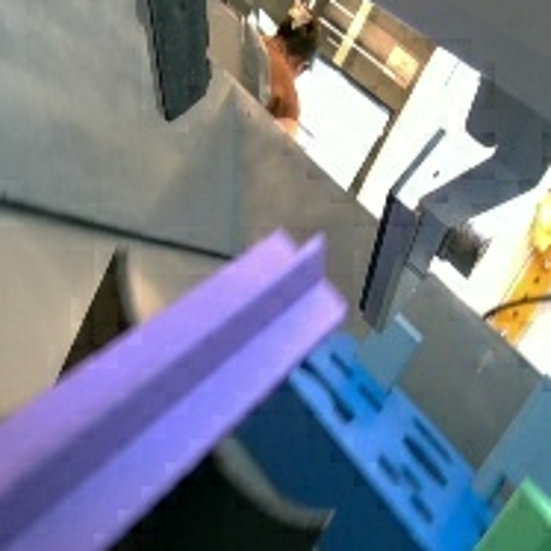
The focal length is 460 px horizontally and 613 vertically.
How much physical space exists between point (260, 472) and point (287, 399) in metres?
0.04

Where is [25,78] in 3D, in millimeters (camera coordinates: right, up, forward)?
(-192, 114, 340)

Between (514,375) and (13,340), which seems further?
(514,375)

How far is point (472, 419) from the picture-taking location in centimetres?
53.9

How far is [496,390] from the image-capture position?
53.7 centimetres

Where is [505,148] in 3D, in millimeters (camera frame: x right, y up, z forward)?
(43, 18, 88)

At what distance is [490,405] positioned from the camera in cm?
53.6

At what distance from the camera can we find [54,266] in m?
0.31

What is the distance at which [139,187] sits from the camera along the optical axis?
0.46m

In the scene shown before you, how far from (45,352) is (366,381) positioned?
0.28m

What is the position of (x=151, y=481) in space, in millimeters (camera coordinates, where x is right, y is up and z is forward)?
(-37, -46, 135)

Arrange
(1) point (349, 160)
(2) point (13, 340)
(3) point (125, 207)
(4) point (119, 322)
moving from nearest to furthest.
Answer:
(4) point (119, 322)
(2) point (13, 340)
(3) point (125, 207)
(1) point (349, 160)

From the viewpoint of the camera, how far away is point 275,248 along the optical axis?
0.20 metres

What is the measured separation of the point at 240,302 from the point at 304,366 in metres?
0.21

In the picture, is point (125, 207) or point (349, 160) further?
point (349, 160)

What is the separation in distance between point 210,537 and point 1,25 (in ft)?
1.04

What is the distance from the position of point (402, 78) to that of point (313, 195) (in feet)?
9.90

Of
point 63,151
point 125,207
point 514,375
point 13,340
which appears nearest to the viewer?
point 13,340

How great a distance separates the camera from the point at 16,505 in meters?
0.12

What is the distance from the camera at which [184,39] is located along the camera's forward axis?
5.90 inches

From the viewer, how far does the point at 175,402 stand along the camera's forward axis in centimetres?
14.8

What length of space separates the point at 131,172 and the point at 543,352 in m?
0.53
